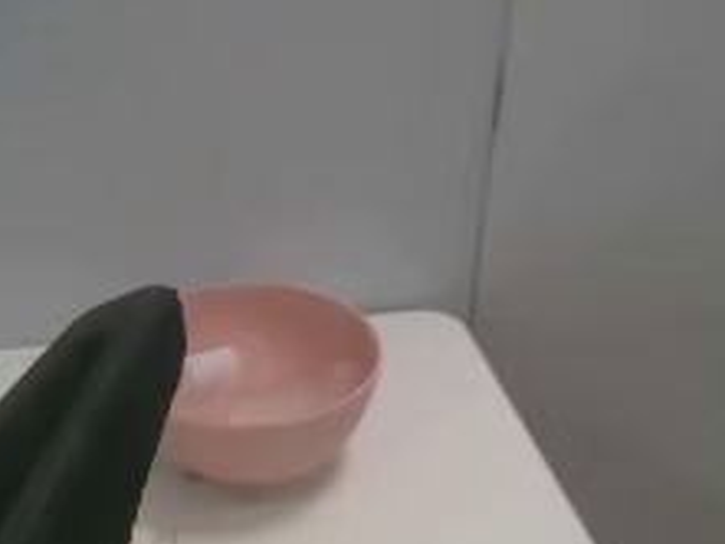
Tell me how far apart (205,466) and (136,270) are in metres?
0.185

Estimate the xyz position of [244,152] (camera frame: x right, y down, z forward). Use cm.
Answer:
(-7.3, -7.5, 71.1)

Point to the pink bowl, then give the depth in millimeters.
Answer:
(264, 378), 678 millimeters

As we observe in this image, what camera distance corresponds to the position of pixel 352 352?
25.78 inches

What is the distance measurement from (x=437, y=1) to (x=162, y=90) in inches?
7.06

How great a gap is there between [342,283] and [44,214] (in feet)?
0.672

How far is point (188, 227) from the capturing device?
28.60 inches

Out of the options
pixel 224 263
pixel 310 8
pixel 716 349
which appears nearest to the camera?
pixel 310 8

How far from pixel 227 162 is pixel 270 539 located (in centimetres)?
25.3

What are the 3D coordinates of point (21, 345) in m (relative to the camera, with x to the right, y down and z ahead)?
(-0.224, 0.051, 0.737)

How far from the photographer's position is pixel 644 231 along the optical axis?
31.45 inches

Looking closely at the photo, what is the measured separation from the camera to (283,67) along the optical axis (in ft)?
2.263

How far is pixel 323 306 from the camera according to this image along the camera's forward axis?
67.3 cm

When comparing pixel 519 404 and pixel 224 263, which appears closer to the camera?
pixel 224 263

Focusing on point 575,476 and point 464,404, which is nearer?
point 464,404

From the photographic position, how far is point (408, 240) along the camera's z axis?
0.775 meters

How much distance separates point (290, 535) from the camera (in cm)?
58.8

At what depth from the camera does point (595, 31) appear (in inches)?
28.14
